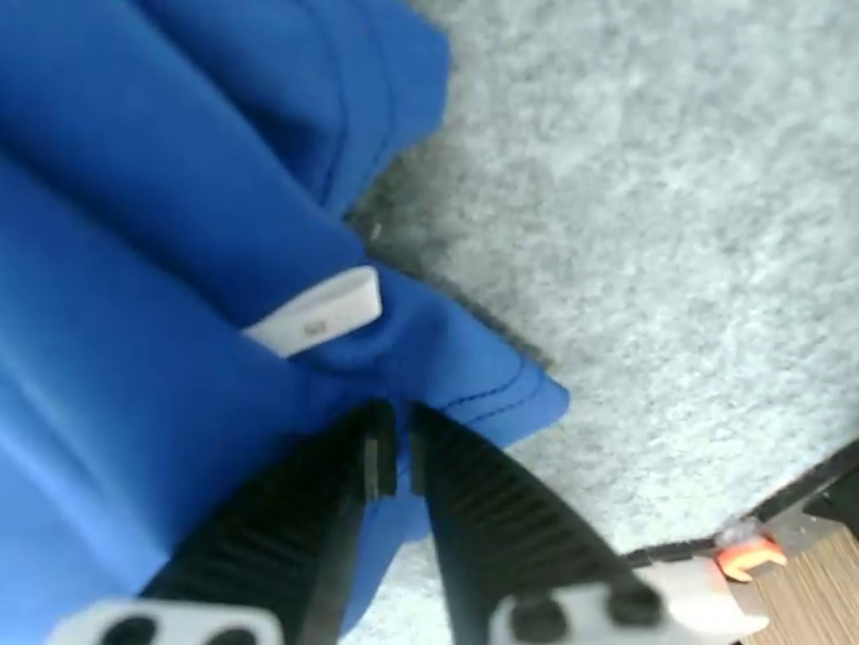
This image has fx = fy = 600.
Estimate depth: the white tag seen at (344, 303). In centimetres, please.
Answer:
9.6 centimetres
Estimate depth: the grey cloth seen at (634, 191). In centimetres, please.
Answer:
10.2 centimetres
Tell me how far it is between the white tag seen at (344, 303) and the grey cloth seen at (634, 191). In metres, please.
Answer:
0.052 metres
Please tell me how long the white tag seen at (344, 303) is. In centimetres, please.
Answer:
2.2 centimetres
